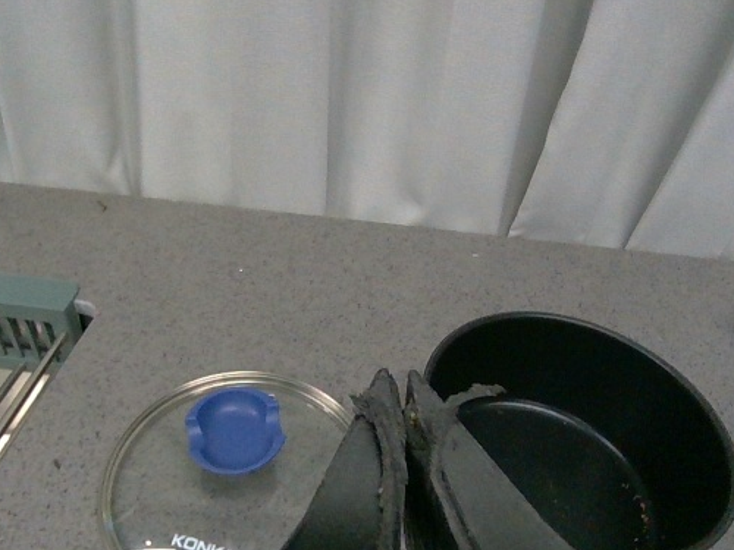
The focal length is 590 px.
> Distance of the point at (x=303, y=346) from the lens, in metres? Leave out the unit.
0.475
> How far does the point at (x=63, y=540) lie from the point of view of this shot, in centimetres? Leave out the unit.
32.5
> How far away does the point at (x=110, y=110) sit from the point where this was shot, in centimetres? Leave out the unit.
58.7
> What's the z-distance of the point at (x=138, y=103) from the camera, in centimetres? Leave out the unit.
57.2
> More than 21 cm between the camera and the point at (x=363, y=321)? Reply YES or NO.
YES
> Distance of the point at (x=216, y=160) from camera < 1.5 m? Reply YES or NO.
YES
